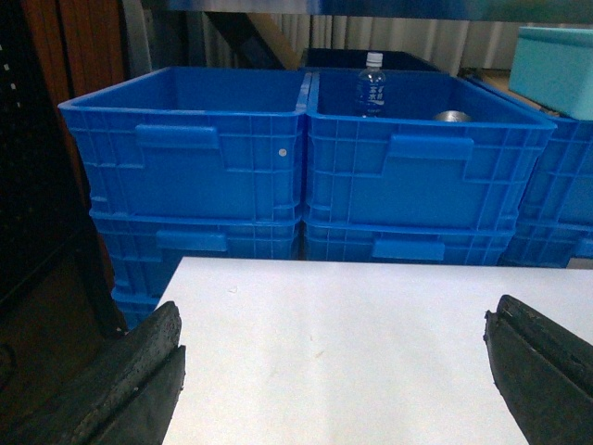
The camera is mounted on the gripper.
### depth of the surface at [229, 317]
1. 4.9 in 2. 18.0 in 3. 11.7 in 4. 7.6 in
2

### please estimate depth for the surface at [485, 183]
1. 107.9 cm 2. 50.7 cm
2

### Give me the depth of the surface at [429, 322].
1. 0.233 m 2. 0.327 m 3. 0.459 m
3

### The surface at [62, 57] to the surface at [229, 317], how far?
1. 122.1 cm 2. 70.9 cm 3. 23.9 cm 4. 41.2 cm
2

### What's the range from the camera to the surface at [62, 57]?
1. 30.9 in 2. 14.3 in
1

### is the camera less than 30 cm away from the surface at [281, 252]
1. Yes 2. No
2

